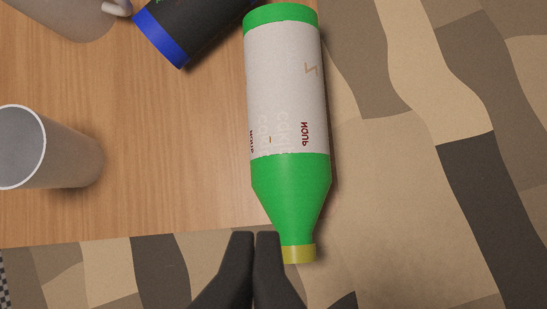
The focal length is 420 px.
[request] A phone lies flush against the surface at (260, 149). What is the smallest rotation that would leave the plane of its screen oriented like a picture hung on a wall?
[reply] approx. 54 deg
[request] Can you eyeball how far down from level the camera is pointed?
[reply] approx. 77 deg
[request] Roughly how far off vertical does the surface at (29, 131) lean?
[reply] approx. 5 deg
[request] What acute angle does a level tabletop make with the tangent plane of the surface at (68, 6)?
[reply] approx. 89 deg
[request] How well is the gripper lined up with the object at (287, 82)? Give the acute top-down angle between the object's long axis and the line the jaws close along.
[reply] approx. 87 deg
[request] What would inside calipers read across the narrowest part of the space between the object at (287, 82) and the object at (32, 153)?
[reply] approx. 14.6 cm
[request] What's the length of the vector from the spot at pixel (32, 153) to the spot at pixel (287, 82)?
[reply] approx. 24.2 cm
